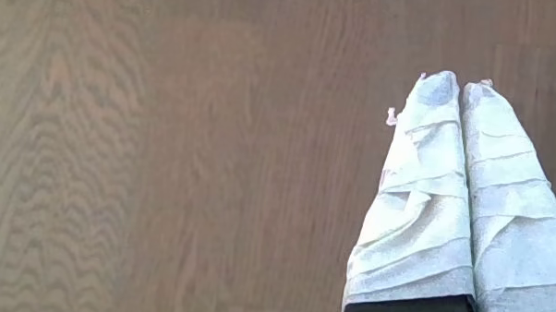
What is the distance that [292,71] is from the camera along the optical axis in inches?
28.25

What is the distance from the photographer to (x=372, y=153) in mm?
686

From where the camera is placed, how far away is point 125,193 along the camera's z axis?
0.75 meters

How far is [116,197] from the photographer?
2.461ft

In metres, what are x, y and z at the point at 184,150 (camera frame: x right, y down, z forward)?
(-0.104, -0.007, 0.737)

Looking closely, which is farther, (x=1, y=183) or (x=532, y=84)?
(x=1, y=183)

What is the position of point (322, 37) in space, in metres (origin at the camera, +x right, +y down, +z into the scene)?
(0.056, -0.142, 0.713)

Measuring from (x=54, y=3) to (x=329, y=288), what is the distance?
48.5 centimetres

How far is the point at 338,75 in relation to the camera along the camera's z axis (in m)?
0.70

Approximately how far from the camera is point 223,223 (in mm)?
718

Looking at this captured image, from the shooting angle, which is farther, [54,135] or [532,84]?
[54,135]

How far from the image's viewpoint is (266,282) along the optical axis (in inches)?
27.56

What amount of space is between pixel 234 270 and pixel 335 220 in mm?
128

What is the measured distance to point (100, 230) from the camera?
0.75 m

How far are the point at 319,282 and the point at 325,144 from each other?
156 millimetres

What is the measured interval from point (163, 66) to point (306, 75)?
6.80 inches

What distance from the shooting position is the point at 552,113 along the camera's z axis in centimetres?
64.4

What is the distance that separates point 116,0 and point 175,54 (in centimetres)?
10.4

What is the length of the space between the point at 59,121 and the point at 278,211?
0.29 metres

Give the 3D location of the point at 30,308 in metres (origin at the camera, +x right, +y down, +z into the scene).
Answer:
(-0.274, 0.173, 0.759)
